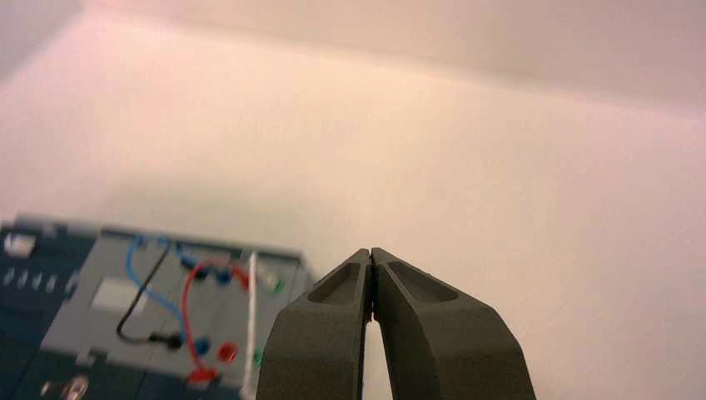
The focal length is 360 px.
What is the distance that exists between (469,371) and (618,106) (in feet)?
1.661

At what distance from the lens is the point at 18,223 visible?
0.366 metres

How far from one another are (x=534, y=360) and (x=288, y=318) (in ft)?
0.964

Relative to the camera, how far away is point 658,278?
31.9 cm

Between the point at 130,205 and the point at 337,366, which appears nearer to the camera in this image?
the point at 337,366

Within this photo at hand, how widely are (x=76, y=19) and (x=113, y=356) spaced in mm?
646

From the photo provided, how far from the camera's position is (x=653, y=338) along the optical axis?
296mm

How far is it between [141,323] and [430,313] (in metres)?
0.304

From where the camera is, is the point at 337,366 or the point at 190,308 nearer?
the point at 337,366

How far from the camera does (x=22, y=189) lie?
42.9 centimetres

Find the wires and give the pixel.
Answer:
(156, 295)

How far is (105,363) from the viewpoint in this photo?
0.285 meters

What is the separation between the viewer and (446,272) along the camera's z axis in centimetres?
33.4

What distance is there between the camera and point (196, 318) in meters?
0.298

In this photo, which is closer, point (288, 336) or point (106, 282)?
point (288, 336)

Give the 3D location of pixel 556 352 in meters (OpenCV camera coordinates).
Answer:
(0.172, 0.130, 0.294)

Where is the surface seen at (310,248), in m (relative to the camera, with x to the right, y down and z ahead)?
(-0.040, 0.051, 0.355)

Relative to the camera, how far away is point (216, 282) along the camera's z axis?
313 millimetres
